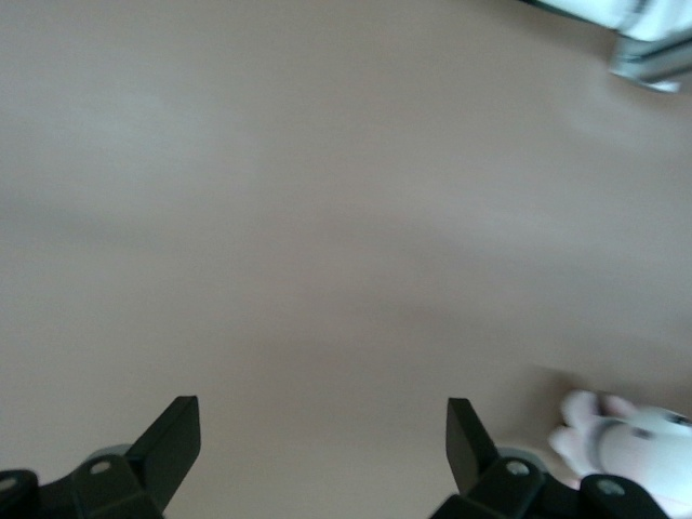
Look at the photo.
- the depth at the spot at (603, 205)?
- Roughly 52.7 centimetres
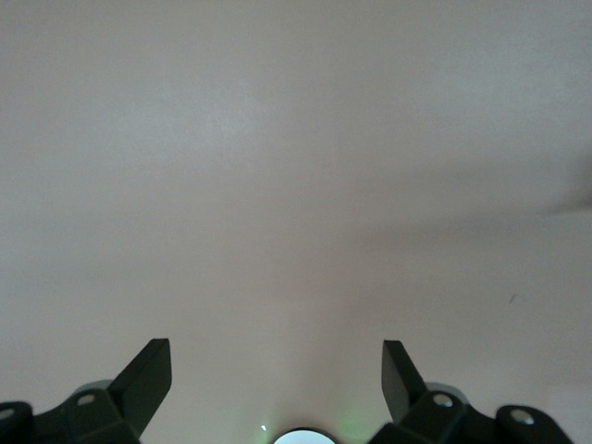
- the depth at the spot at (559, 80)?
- Roughly 52.1 centimetres
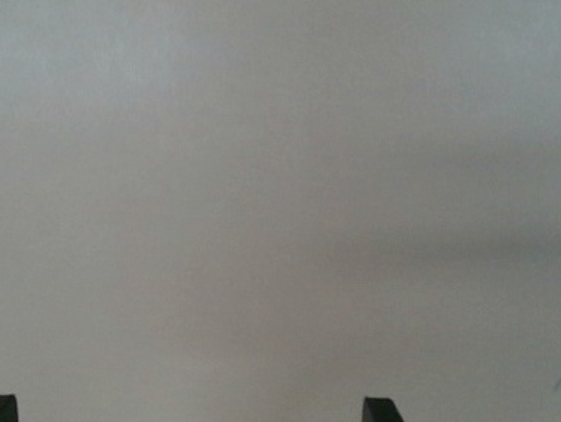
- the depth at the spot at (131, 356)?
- Roughly 63.4 centimetres
